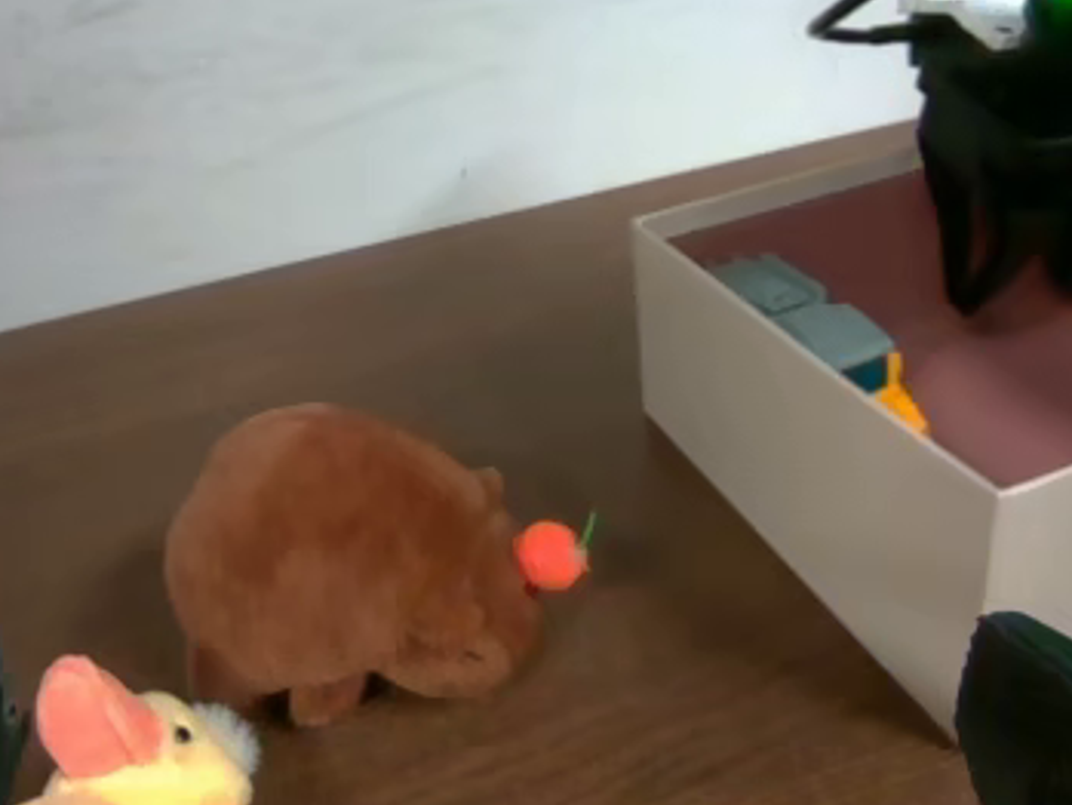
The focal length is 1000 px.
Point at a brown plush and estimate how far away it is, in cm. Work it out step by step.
Position in the image: (342, 536)
Endpoints: (171, 589), (513, 529)
Span in pixels = √((513 - 171)² + (589 - 529)²) = 347 px
True span ≈ 10.3 cm
Depth = focal length · true span / span in pixels = 1000 · 10.3 / 347 = 29.7 cm
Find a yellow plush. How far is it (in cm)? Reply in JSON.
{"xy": [142, 803], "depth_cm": 24.1}
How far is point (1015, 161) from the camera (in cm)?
32.6
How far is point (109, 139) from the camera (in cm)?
56.1
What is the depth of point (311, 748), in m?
0.303
